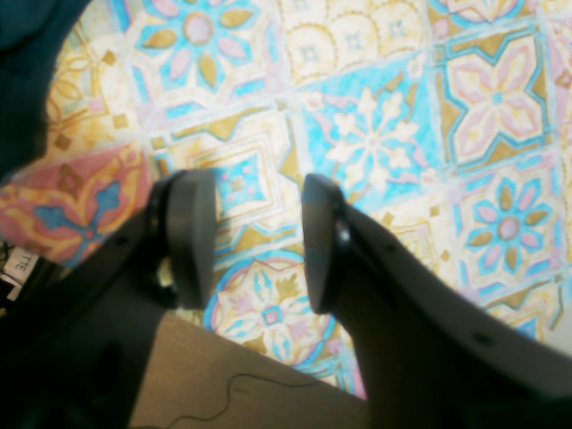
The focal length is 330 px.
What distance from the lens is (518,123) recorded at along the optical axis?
0.24 m

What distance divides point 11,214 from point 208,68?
13.7 cm

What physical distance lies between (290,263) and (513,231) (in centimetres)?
16.7

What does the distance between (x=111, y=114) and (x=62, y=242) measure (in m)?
0.08

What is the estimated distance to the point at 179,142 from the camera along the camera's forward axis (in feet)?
0.60

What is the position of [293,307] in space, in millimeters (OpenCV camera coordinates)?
(4, 61, 218)

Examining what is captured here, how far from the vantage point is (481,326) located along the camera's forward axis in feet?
0.19

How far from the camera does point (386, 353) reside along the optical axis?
0.07 m

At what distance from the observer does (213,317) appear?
0.20m

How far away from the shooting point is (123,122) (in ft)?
0.57

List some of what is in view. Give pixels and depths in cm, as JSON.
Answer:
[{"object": "bare patterned cloth", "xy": [378, 120], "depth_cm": 21.3}]

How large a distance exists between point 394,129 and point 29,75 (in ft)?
0.69

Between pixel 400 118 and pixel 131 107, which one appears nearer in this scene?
pixel 131 107

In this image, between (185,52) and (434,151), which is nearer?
(185,52)

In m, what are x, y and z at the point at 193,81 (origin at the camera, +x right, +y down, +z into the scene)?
(-0.053, -0.076, 0.182)

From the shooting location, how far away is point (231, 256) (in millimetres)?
202

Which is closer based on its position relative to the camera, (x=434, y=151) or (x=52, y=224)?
(x=52, y=224)

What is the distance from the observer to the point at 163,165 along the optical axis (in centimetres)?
18.4
